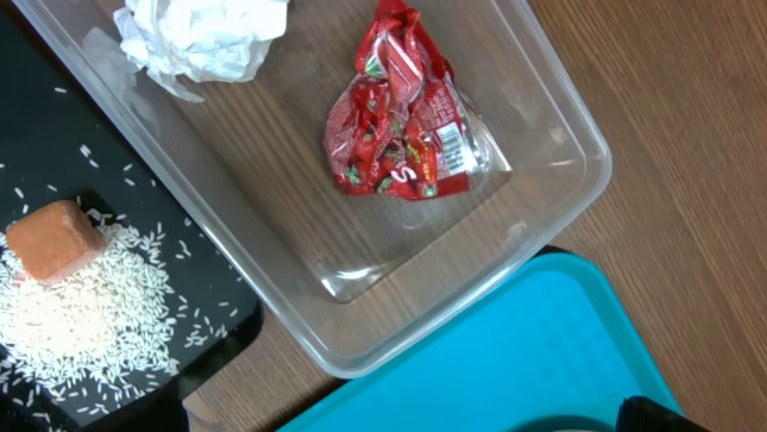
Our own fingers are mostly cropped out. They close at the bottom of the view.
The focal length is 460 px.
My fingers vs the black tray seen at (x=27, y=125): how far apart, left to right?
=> 22.7 centimetres left
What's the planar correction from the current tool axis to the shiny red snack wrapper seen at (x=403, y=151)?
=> 0.1 centimetres right, 0.3 centimetres up
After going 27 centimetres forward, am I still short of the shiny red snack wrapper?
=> No
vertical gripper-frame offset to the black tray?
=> 2.2 centimetres up
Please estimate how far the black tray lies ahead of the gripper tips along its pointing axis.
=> Approximately 20.7 centimetres
